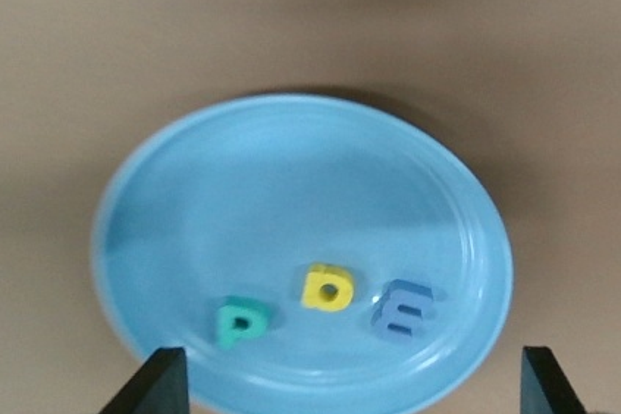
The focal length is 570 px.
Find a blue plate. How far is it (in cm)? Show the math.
Location: (259, 200)
Edge pixels: (93, 262), (510, 262)
Apparent size = 510 - 93 = 417 px
Actual size ~ 19.6 cm
Depth = focal length * actual size / apparent size = 570 * 19.6 / 417 = 26.8 cm
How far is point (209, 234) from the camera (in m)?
0.29
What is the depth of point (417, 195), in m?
0.27
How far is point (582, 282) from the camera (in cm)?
30.5
